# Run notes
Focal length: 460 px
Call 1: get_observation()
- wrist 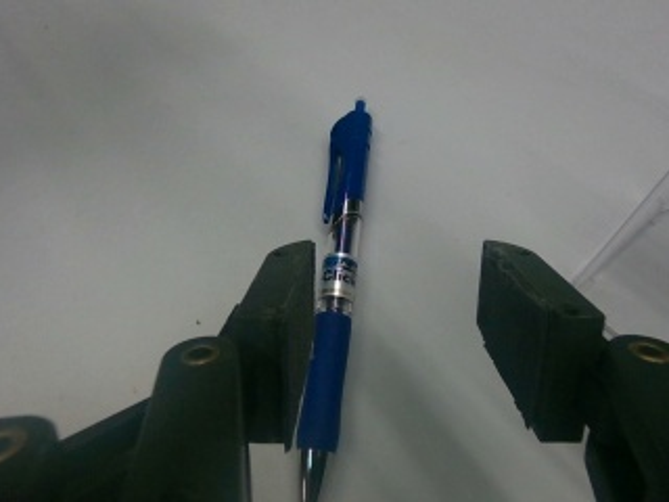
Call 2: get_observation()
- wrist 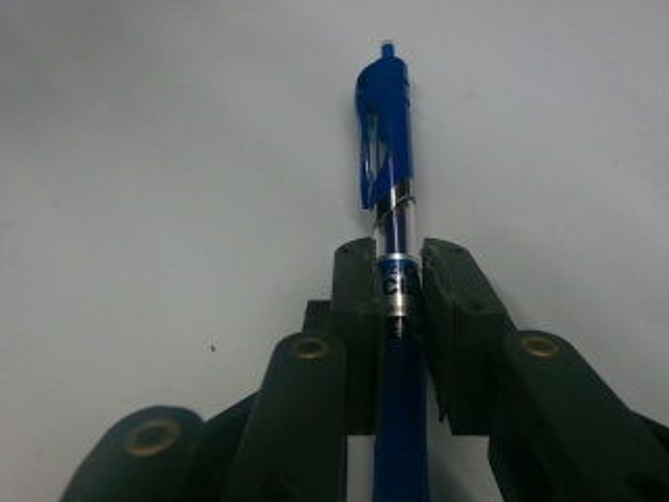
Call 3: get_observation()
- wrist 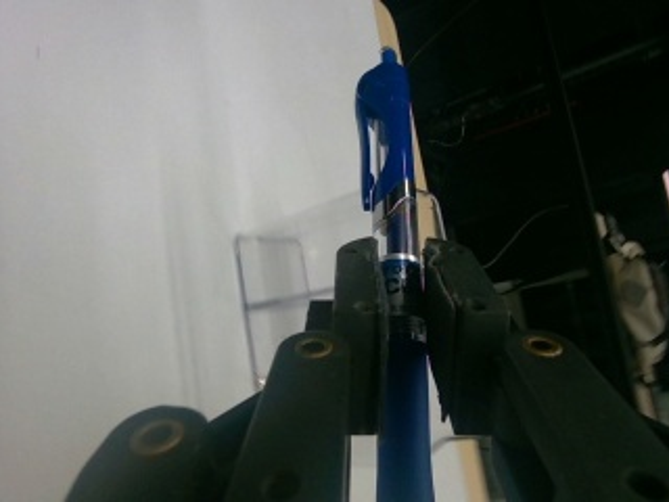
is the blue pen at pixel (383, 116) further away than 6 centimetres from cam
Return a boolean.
true
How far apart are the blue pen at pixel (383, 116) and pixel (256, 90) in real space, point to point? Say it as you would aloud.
twenty-two centimetres
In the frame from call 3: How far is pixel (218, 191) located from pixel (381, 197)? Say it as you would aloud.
eighteen centimetres
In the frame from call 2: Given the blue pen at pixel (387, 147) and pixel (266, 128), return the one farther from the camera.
pixel (266, 128)
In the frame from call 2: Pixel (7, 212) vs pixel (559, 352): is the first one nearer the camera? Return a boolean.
false
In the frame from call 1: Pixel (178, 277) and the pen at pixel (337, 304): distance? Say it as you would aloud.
six centimetres
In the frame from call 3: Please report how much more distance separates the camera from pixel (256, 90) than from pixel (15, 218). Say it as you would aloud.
thirteen centimetres
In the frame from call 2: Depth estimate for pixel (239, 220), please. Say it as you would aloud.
thirteen centimetres
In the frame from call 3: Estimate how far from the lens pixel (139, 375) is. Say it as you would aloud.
twenty centimetres
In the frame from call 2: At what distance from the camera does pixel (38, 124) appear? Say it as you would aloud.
fifteen centimetres
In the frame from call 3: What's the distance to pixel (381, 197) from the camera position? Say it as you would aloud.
ten centimetres
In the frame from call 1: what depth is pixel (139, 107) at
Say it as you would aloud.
twenty centimetres
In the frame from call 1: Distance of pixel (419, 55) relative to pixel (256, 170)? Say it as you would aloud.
nine centimetres
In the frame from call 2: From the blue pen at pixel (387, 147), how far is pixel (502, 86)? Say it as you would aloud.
six centimetres
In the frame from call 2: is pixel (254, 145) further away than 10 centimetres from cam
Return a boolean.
true
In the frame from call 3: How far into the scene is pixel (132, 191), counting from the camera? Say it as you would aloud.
twenty-two centimetres
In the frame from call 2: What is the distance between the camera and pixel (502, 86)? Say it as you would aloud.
fourteen centimetres
